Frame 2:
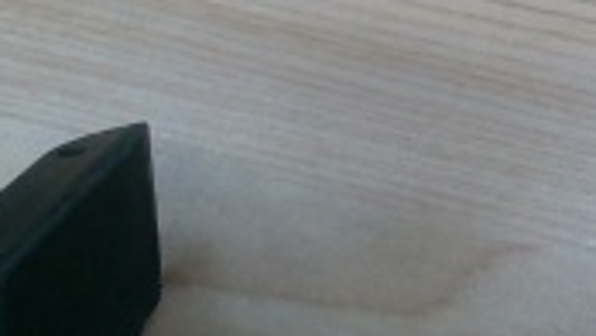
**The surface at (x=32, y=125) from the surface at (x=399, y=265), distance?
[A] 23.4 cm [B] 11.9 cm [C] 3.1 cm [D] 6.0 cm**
D

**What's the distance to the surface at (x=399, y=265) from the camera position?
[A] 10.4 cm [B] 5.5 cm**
A

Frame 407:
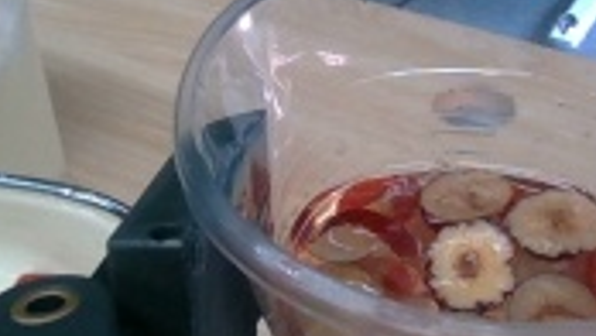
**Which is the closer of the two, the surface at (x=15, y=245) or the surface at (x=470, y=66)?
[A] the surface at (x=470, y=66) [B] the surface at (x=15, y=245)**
A

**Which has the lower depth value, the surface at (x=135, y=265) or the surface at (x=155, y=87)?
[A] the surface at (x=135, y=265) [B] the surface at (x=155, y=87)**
A

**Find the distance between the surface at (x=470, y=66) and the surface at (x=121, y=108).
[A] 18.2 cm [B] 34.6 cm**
B

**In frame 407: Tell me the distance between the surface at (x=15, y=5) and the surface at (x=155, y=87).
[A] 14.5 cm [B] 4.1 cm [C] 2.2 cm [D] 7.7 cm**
A

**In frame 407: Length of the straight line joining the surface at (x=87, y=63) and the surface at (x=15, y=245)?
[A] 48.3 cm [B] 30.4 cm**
B

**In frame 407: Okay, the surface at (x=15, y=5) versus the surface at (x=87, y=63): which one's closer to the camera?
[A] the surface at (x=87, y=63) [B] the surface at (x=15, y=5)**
B

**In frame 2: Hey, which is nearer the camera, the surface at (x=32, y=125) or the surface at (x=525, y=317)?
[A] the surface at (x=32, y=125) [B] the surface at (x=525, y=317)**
B

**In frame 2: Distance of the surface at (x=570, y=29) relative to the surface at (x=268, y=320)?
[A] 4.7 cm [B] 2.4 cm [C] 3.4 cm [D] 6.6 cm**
D

